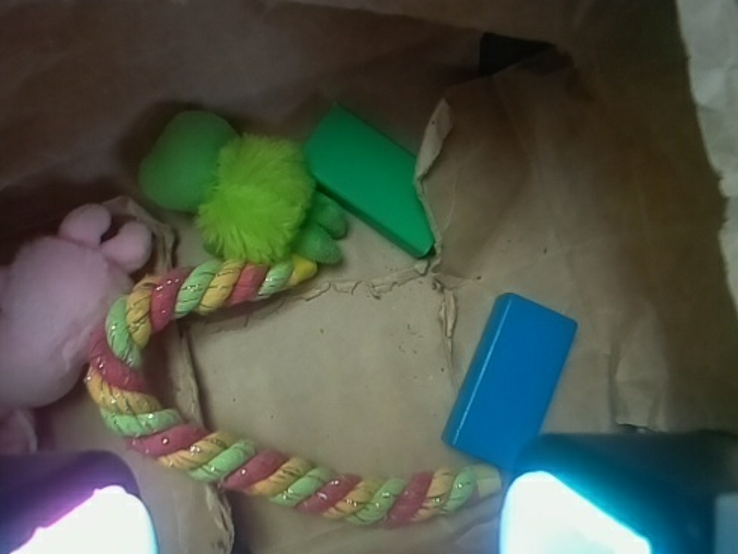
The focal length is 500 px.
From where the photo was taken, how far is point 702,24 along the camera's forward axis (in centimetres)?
9.9

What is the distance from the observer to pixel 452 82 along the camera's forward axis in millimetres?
215

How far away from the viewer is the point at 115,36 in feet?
0.502

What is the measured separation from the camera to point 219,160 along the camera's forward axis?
0.566ft

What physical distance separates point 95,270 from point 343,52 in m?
0.128

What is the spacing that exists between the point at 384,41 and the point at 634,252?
0.420ft

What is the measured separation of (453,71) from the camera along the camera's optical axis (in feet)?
0.705

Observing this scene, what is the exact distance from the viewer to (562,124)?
205 mm

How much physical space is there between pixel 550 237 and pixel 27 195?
8.50 inches

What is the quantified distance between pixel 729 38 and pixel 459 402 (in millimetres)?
139

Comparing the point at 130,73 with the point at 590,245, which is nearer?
the point at 130,73

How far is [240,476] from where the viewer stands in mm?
171

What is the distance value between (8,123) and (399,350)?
0.168 meters

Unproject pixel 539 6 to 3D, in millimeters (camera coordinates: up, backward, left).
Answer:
(73, -140, -46)

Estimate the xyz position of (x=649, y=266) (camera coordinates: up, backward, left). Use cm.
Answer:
(0.4, -19.5, -10.5)

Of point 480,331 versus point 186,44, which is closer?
point 186,44

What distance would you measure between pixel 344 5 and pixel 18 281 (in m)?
0.141

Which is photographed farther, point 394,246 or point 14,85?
point 394,246

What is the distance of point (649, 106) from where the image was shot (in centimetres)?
15.5

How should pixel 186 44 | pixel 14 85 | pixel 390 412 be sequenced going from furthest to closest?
pixel 390 412, pixel 186 44, pixel 14 85

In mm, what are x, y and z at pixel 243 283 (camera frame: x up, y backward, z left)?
(-2, -179, 45)

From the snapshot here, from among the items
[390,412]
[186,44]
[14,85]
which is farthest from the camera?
[390,412]

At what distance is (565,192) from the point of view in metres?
0.213
